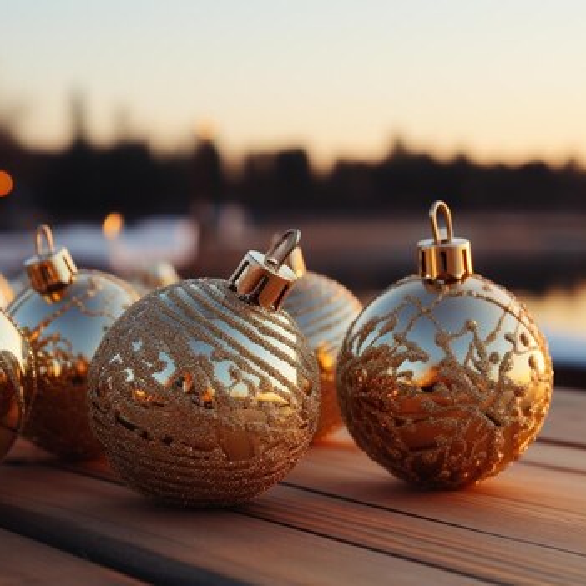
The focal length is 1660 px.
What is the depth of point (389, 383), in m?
0.53
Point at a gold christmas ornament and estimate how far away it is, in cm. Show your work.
Pixel: (444, 373)
Opposite edges: (441, 486), (444, 206)
Size in pixels = √((444 - 441)² + (486 - 206)²) = 280 px
Real size ≈ 9.0 cm
Depth = focal length · real size / size in pixels = 1660 · 9.0 / 280 = 53.4 cm
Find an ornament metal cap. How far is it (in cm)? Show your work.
Pixel: (444, 251)
Opposite edges: (436, 202), (449, 282)
Size in pixels = √((449 - 436)² + (282 - 202)²) = 81 px
Real size ≈ 2.7 cm
Depth = focal length · real size / size in pixels = 1660 · 2.7 / 81 = 55.3 cm
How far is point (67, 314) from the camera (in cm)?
58.3
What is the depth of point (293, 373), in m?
0.51
